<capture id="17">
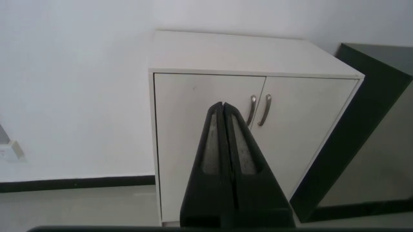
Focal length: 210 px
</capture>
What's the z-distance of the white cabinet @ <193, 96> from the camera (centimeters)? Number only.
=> 43.6
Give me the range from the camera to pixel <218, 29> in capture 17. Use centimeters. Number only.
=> 63.0
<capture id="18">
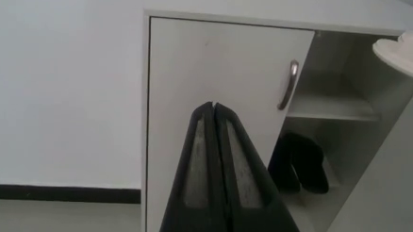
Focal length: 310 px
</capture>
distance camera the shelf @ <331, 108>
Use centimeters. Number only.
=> 64.0
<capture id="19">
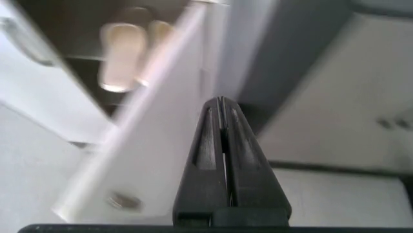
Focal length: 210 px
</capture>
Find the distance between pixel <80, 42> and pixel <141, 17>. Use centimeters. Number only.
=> 15.6
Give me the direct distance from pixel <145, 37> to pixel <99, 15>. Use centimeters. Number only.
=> 12.2
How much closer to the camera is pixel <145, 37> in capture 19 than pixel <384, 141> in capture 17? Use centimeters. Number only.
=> 17.6
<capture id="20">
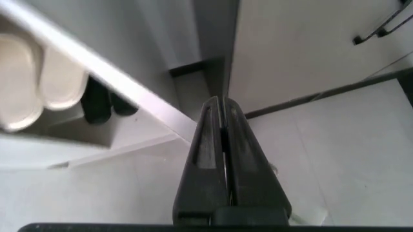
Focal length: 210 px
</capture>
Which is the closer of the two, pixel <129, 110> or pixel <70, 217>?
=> pixel <129, 110>
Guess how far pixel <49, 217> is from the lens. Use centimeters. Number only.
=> 88.8
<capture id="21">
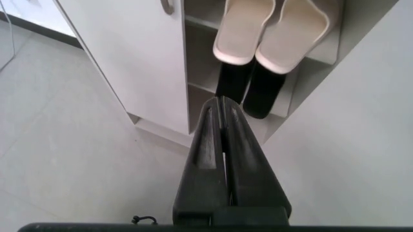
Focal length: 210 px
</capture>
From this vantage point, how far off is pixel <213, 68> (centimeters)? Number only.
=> 58.9
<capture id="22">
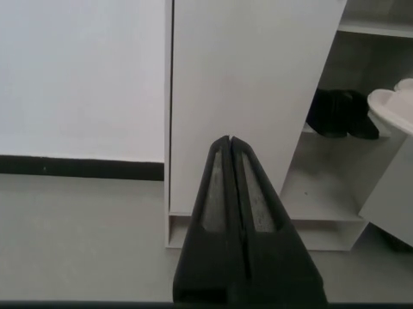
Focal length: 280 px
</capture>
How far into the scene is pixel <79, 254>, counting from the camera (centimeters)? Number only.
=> 67.5
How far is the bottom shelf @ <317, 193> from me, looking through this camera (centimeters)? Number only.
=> 72.6
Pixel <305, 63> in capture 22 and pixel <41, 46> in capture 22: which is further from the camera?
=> pixel <41, 46> in capture 22
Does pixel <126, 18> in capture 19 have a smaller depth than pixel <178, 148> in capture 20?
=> Yep
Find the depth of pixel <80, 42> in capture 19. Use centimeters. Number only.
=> 49.9
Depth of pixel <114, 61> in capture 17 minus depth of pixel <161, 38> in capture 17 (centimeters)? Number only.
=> 9.5
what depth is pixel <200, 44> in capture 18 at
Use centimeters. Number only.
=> 42.7
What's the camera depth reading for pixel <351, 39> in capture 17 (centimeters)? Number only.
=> 71.8
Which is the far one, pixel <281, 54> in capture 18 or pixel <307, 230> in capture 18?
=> pixel <307, 230> in capture 18
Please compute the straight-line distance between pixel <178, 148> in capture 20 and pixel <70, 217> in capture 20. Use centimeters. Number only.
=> 54.8
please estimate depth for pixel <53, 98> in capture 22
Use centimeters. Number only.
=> 71.1
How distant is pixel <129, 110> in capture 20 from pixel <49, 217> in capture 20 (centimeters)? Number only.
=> 69.8
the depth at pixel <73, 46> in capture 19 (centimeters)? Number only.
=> 49.5
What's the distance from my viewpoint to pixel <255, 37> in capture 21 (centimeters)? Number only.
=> 38.9
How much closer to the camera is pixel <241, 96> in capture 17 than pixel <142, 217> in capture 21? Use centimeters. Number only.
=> 33.0
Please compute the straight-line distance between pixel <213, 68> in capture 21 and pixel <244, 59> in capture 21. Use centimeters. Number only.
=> 22.4
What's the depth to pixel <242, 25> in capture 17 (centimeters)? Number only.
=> 63.5
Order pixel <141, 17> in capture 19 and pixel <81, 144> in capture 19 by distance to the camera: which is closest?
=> pixel <141, 17> in capture 19
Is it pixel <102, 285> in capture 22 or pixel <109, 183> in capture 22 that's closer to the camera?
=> pixel <102, 285> in capture 22
